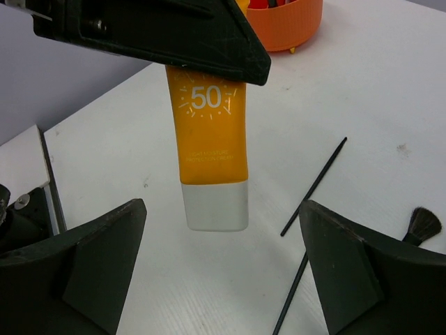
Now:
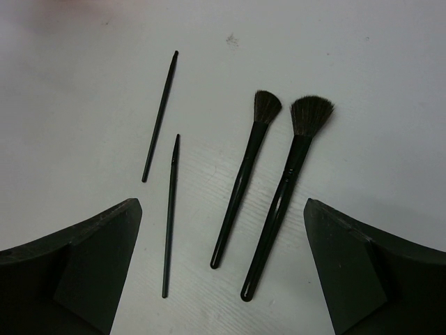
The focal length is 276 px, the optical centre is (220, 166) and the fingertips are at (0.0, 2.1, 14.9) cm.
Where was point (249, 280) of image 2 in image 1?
out of view
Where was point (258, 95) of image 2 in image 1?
[421, 212]
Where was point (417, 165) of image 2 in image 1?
out of view
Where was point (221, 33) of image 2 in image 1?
[394, 140]
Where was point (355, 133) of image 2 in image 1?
out of view
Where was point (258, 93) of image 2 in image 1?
[421, 211]
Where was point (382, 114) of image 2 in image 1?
out of view
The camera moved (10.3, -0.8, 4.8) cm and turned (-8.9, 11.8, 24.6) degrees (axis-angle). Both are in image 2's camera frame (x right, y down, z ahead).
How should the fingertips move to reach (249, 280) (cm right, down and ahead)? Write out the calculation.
Match in image 1: out of view, so can't triangulate
Estimated depth ~ 22.8 cm
Right of the camera = (x - centre x) * depth / focal length = (249 - 220) * 22.8 / 276 = 2.4 cm
Down from the camera = (y - centre y) * depth / focal length = (280 - 166) * 22.8 / 276 = 9.4 cm
From the fingertips = (right, down, depth) - fingertips = (2.4, 9.4, 22.8) - (0.0, 2.1, 14.9) = (2.4, 7.3, 7.9) cm
Is that point where the fingertips would close? no
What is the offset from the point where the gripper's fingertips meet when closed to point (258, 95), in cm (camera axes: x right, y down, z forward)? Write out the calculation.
Match in image 1: (421, 212)
Lens distortion: small
With the camera's turn undone = (421, 212) rotated by (8.9, -11.8, -24.6) degrees = (339, 100)
Shift in x = 339 - 258 = 81 px
Pixels from centre = 339 - 220 = 119 px
Depth = (focal length * move right - pixels from centre * move ahead) / shift = (276 * 10.3 - 119 * 4.8) / 81 = (2842.8 - 571.2) / 81 = 2271.6 / 81 = 28.0 cm
Right of the camera = (x - centre x) * depth / focal length = (258 - 220) * 28.0 / 276 = 3.9 cm
Down from the camera = (y - centre y) * depth / focal length = (95 - 166) * 28.0 / 276 = -7.2 cm
From the fingertips = (right, down, depth) - fingertips = (3.9, -7.2, 28.0) - (0.0, 2.1, 14.9) = (3.9, -9.3, 13.1) cm
Is that point where the fingertips would close? no
